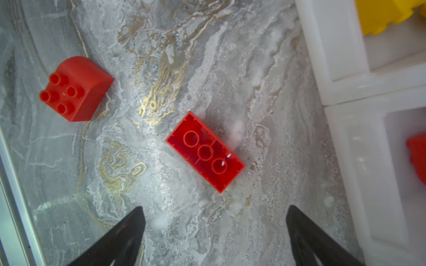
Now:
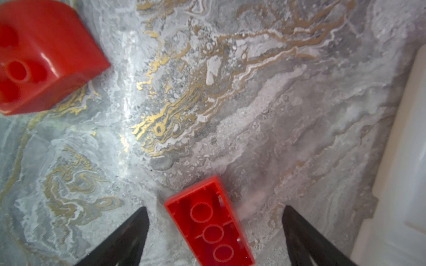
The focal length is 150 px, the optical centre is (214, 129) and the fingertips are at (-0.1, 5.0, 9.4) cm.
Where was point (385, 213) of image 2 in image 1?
[320, 84]
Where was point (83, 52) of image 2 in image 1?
[98, 75]
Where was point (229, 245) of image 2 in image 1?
[221, 158]
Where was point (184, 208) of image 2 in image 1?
[179, 139]
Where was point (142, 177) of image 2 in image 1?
[154, 142]
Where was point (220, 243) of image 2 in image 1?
[213, 158]
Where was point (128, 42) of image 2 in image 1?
[119, 61]
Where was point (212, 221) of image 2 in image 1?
[200, 143]
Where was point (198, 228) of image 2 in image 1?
[194, 152]
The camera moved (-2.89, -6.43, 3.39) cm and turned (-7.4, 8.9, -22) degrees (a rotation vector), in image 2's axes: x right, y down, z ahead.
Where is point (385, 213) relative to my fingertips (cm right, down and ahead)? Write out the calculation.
In image 1: (320, 84)
Lens distortion: small
Without the rotation = (320, 84) rotated by (7.4, -8.9, 22) degrees = (303, 105)
Disparity in y = 105 - 213 = -108 px
Pixels from centre = 105 - 129 = -24 px
Depth = (focal length * move down - pixels from centre * move ahead) / disparity = (150 * (-6.43) - (-24) * 3.39) / (-108) = (-964.5 - (-81.36)) / (-108) = -883.14 / (-108) = 8.2 cm
Right of the camera ~ 9.4 cm
Down from the camera ~ 4.3 cm
From the fingertips = (right, down, depth) - fingertips = (9.4, 4.3, 8.2) - (-0.1, 5.0, 9.4) = (9.5, -0.7, -1.2) cm
Between the fingers? no
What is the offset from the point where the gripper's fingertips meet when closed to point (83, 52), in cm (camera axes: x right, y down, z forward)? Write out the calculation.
In image 1: (98, 75)
Lens distortion: small
Without the rotation = (98, 75) rotated by (7.4, -8.9, 22) degrees = (85, -13)
Disparity in y = -13 - 52 = -65 px
Pixels from centre = -13 - 129 = -142 px
Depth = (focal length * move down - pixels from centre * move ahead) / disparity = (150 * (-6.43) - (-142) * 3.39) / (-65) = (-964.5 - (-481.38)) / (-65) = -483.12 / (-65) = 7.4 cm
Right of the camera ~ -6.5 cm
Down from the camera ~ -3.6 cm
From the fingertips = (right, down, depth) - fingertips = (-6.5, -3.6, 7.4) - (-0.1, 5.0, 9.4) = (-6.4, -8.6, -2.0) cm
Between the fingers? no
